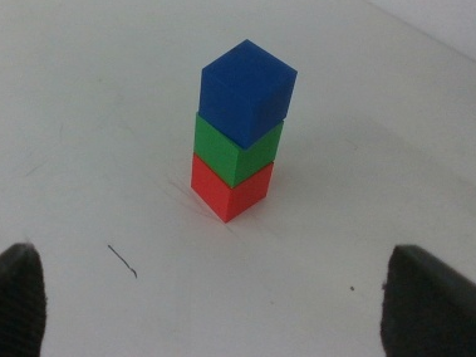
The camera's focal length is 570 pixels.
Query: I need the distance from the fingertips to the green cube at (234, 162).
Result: 33.0 cm
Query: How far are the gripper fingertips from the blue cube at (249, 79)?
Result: 30.4 cm
